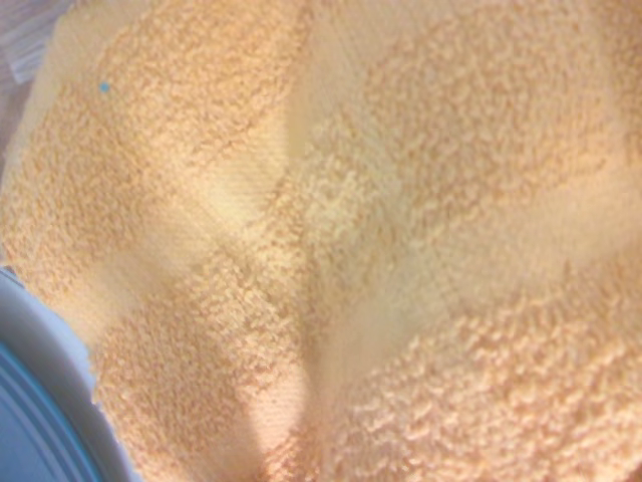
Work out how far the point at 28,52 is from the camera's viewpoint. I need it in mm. 162mm
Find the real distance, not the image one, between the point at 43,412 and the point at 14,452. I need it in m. 0.018m
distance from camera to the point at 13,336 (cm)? 17.4cm
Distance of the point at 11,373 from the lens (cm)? 17.4cm
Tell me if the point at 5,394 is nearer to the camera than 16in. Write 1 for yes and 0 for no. 1
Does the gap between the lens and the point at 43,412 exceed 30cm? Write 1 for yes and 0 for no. 0
